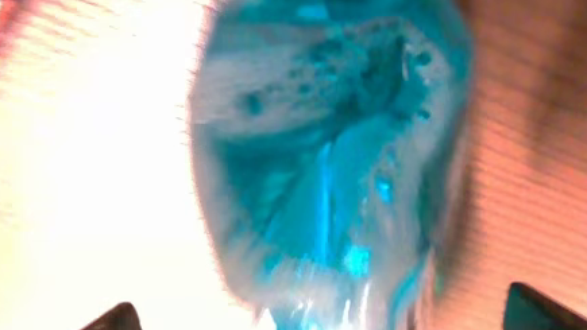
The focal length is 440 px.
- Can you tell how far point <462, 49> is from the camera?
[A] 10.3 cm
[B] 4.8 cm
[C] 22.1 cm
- [A] 10.3 cm
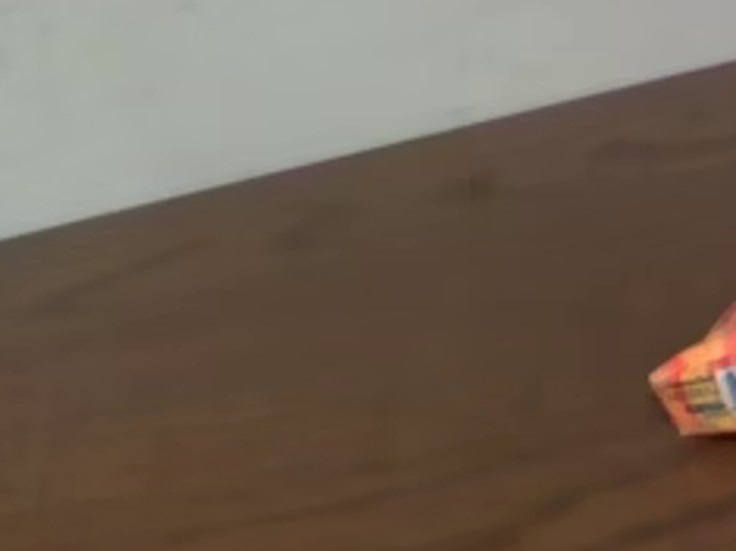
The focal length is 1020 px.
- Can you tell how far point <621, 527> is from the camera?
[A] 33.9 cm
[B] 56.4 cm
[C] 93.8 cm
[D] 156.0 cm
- [A] 33.9 cm
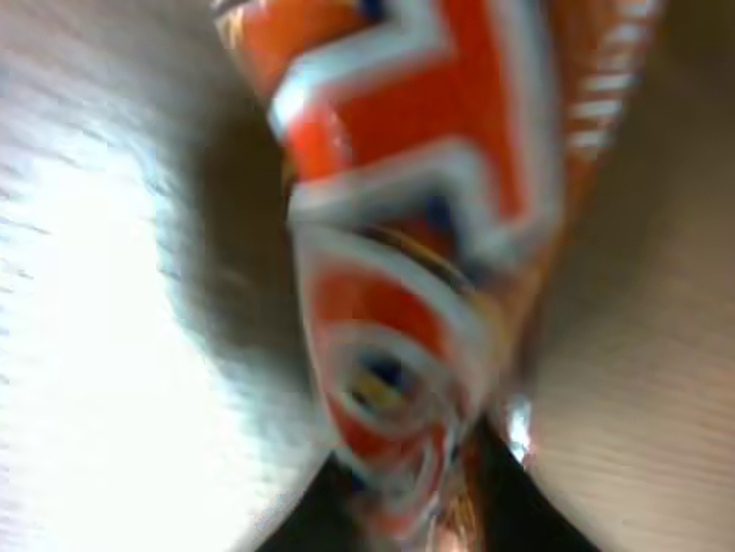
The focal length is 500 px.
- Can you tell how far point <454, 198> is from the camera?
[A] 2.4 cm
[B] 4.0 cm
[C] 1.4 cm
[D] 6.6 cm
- [D] 6.6 cm
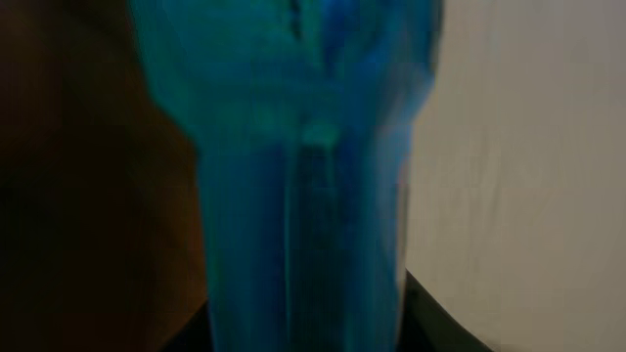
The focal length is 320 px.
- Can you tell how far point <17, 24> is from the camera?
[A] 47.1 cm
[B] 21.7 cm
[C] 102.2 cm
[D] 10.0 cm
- [D] 10.0 cm
